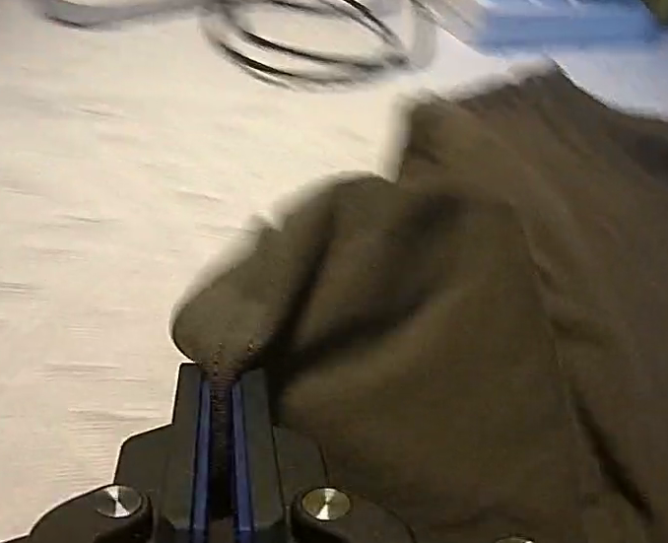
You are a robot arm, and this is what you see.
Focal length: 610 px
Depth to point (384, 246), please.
roughly 15.4 centimeters
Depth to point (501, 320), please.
roughly 15.3 centimeters
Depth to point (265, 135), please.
roughly 22.5 centimeters
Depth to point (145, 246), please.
roughly 17.9 centimeters
